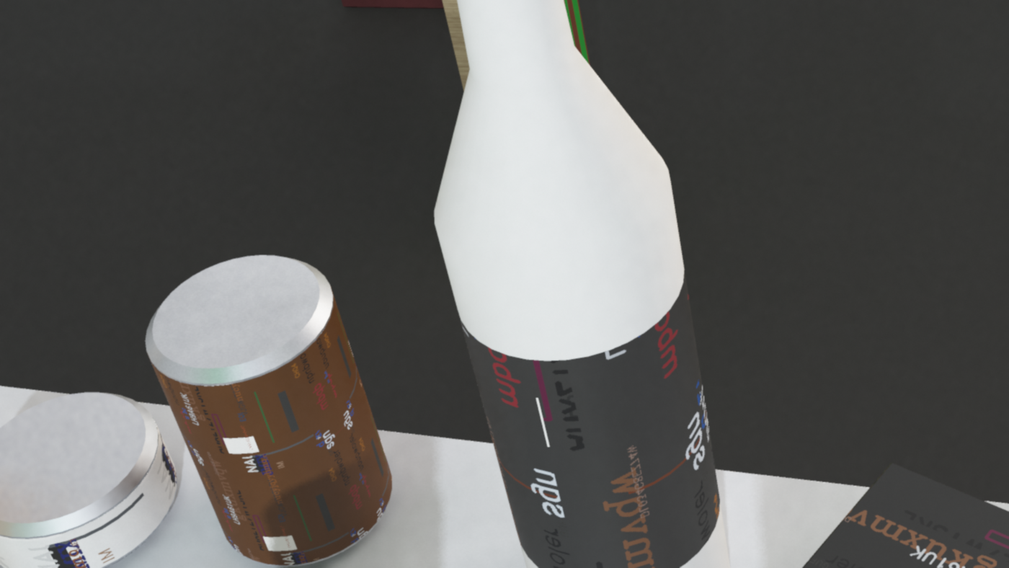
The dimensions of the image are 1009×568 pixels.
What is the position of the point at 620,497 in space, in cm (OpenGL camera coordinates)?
(3.9, -7.2, -57.1)

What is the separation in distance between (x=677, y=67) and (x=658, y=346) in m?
1.889

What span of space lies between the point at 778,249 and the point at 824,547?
162.0cm

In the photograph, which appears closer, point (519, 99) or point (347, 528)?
point (519, 99)

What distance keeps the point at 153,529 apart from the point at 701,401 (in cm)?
26.2

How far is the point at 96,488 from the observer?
699 millimetres

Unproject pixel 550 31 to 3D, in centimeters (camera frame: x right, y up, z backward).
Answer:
(1.3, 7.3, -48.9)

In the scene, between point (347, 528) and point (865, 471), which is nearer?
point (347, 528)

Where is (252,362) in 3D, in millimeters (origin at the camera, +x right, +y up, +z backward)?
(-93, -29, -625)

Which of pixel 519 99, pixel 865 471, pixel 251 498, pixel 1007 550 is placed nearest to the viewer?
pixel 1007 550

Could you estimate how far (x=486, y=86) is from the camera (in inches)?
19.66

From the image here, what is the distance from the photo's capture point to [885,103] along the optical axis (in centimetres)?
223.4

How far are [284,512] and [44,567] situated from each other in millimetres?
112

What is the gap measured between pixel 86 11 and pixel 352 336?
109.1 cm

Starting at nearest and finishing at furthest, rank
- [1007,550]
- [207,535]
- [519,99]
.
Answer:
1. [1007,550]
2. [519,99]
3. [207,535]

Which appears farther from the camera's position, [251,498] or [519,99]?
[251,498]

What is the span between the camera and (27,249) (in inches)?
92.35

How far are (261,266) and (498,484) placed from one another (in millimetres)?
135

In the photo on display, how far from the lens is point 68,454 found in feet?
2.359

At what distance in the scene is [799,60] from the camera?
235.0 cm

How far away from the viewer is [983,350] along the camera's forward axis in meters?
1.846

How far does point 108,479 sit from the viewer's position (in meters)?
0.702

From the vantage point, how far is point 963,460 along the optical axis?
1.729 m
